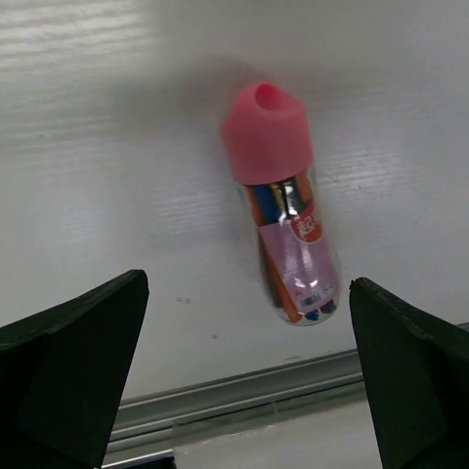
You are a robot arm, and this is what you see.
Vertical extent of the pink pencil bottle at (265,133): 4.5 centimeters
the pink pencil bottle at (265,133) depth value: 16.9 centimeters
